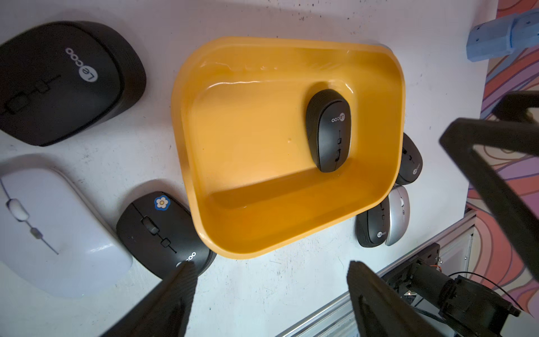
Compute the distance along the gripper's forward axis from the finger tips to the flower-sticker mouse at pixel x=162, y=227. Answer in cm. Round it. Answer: 6 centimetres
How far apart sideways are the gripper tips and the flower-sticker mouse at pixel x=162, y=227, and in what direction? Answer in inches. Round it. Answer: left: 4 inches
